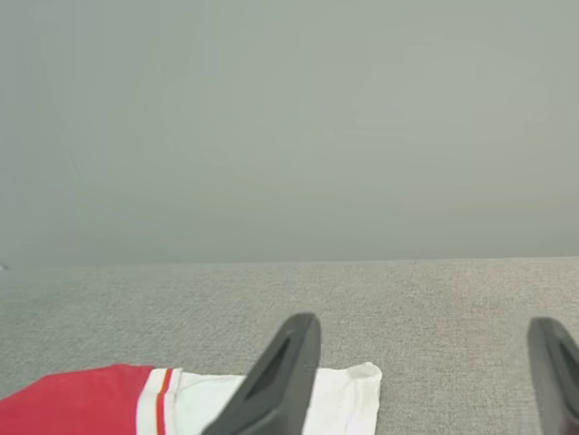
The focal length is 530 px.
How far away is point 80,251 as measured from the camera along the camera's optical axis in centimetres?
84.5

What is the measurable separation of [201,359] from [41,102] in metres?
0.534

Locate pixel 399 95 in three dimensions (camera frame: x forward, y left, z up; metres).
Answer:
(0.599, -0.125, 0.137)

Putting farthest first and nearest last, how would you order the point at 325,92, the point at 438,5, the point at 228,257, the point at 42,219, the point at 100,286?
the point at 42,219 > the point at 228,257 > the point at 325,92 > the point at 438,5 > the point at 100,286

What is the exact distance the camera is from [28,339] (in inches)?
16.13

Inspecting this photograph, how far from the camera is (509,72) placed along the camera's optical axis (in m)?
0.548

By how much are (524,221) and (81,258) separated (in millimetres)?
639

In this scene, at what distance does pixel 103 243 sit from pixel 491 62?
1.926 feet

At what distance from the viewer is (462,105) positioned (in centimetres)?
57.8

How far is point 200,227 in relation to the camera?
29.86 inches

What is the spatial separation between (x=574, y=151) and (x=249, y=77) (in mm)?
382

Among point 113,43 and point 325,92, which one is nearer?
point 325,92

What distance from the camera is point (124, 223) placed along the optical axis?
0.797 m

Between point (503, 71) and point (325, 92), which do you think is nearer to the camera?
point (503, 71)

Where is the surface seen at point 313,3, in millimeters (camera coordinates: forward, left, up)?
(593, -28, 226)

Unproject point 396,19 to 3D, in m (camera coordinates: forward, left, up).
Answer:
(0.569, -0.114, 0.208)

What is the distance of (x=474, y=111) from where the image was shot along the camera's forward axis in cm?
57.7

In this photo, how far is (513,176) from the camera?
588 mm

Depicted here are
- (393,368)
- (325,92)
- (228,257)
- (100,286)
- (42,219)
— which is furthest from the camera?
(42,219)

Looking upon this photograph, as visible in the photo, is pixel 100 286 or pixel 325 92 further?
pixel 325 92

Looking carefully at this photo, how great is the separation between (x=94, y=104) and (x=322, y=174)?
29.7 centimetres

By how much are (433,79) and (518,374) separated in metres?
0.390

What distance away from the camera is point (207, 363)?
33.9 cm
